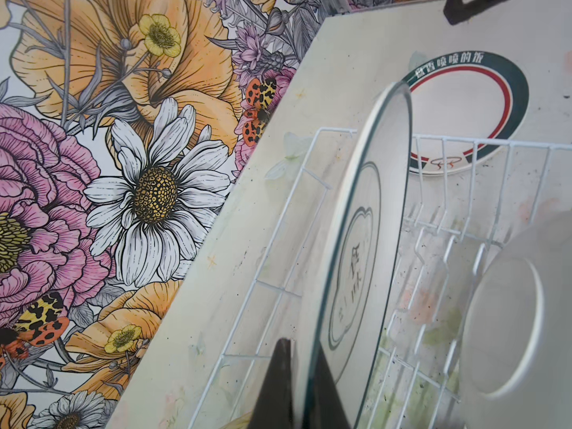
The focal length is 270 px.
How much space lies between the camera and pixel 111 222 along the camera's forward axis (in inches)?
18.96

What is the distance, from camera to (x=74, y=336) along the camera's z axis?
507 mm

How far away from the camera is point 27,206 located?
40.3 cm

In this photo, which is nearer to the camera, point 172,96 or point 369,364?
point 369,364

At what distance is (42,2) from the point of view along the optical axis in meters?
0.345

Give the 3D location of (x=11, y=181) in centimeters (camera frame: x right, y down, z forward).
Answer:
(-37.7, -4.3, 38.4)

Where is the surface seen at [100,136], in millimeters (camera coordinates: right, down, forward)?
(-290, -115, 430)

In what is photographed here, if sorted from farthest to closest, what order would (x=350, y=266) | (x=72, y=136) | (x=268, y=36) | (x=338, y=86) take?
(x=268, y=36), (x=338, y=86), (x=72, y=136), (x=350, y=266)

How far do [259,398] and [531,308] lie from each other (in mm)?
184

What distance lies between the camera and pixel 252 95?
0.581 metres

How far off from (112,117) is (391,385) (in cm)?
52.6

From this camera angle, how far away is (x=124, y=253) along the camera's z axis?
513mm

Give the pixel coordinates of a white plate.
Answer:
(359,241)

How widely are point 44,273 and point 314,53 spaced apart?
633 mm

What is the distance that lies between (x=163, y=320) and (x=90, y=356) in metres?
0.132

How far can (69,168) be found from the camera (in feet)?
1.377

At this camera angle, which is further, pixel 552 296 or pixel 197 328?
pixel 197 328

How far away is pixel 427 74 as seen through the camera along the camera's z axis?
1.272ft
